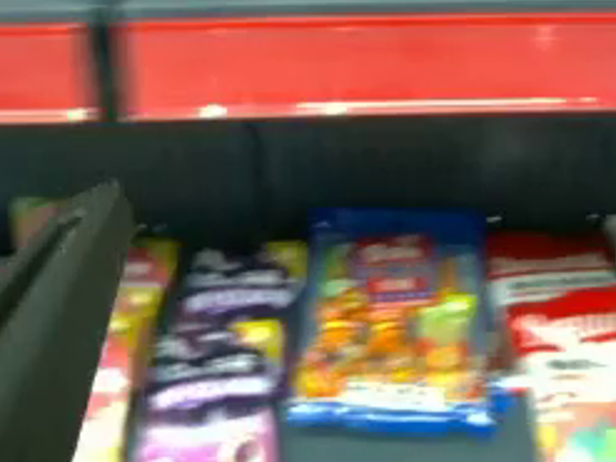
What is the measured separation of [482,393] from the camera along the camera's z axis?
2.106ft

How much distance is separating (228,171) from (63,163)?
0.155m

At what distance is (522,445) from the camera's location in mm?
631

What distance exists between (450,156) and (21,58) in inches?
18.96

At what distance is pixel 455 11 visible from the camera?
32.6cm

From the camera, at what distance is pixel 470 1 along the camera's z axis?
327mm

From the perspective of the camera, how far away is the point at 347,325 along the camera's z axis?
69.1 cm

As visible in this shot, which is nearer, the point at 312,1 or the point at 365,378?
the point at 312,1

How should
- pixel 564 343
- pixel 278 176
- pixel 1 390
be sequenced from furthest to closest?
pixel 278 176
pixel 564 343
pixel 1 390

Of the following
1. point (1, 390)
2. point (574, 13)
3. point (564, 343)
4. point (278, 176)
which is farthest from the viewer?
point (278, 176)

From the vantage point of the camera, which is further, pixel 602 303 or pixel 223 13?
pixel 602 303

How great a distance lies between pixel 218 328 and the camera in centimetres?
72.5

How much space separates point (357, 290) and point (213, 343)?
0.133 meters

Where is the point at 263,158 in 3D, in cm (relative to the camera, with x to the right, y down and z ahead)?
(-4.0, -6.5, 77.1)

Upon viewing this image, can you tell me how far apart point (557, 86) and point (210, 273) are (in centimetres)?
49.3

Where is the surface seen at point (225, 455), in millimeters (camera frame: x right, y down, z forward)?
(-62, 175, 636)

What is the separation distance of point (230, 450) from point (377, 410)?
11.8 centimetres

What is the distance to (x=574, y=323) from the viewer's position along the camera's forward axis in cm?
66.4

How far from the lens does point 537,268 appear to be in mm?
742

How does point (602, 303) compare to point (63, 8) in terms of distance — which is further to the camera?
point (602, 303)

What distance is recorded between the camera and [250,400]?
66.6cm

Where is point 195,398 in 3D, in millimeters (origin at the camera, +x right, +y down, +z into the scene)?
(-90, 138, 675)

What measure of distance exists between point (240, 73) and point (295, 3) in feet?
0.118
